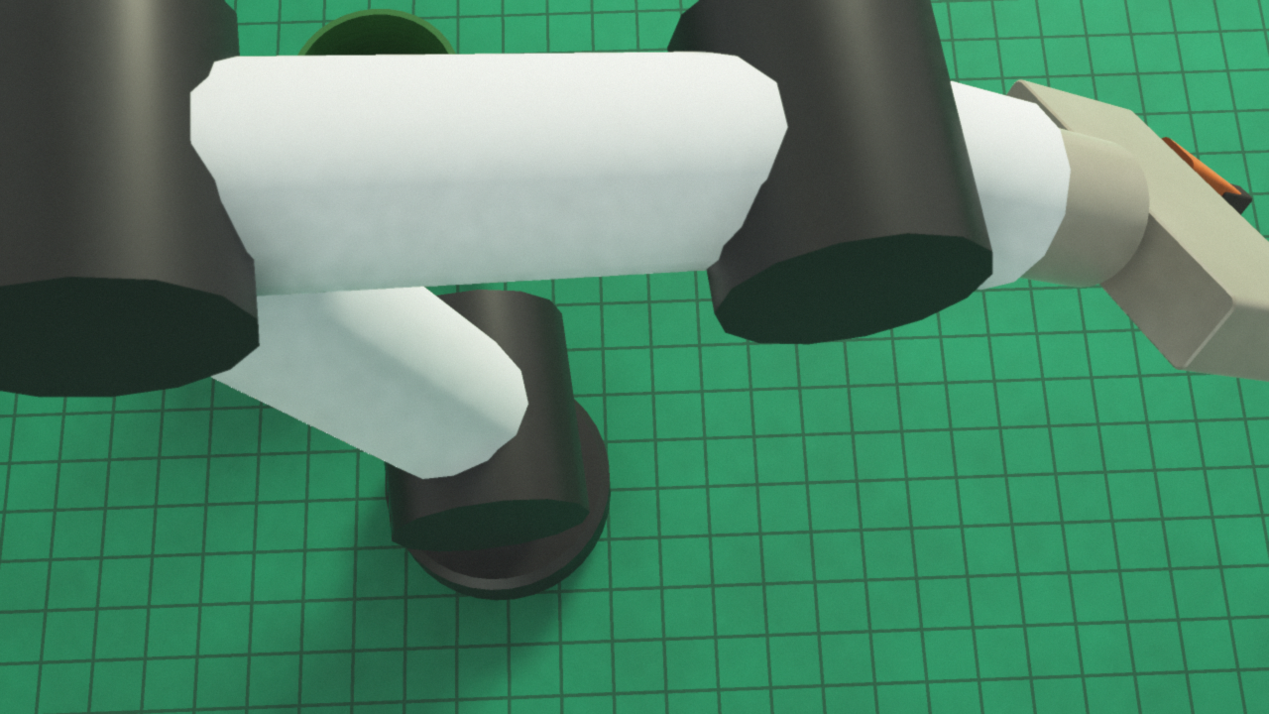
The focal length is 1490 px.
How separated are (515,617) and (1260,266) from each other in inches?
14.51

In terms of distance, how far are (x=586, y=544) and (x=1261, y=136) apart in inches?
16.41

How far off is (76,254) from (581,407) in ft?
1.282

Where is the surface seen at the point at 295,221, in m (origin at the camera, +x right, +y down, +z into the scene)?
(-0.082, -0.033, 0.360)

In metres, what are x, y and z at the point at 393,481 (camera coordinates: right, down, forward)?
(-0.094, 0.048, 0.579)

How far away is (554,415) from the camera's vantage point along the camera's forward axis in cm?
58.4

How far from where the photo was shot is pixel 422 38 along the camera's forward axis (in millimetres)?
687

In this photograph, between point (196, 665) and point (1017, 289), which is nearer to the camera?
point (196, 665)

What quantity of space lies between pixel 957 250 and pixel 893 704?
0.344 metres

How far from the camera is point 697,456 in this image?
72.3cm

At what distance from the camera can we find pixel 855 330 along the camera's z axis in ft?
1.470

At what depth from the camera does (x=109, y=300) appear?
335 mm

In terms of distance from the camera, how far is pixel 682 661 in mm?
691

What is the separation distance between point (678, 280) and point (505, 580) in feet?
0.597

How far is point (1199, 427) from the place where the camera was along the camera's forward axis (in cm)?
72.8

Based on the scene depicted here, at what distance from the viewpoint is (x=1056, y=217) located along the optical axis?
1.458 feet

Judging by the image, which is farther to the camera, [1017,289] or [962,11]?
[962,11]

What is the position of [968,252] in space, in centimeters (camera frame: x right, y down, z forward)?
(9.0, -2.8, 40.0)

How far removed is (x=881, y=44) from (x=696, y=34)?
5.3 centimetres

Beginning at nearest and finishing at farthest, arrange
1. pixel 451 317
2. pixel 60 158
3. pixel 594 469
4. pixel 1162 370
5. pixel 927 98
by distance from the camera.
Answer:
pixel 60 158 → pixel 927 98 → pixel 451 317 → pixel 594 469 → pixel 1162 370

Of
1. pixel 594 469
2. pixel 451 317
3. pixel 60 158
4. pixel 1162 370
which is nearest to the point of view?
pixel 60 158

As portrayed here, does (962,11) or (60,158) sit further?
(962,11)

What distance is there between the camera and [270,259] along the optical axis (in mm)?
364
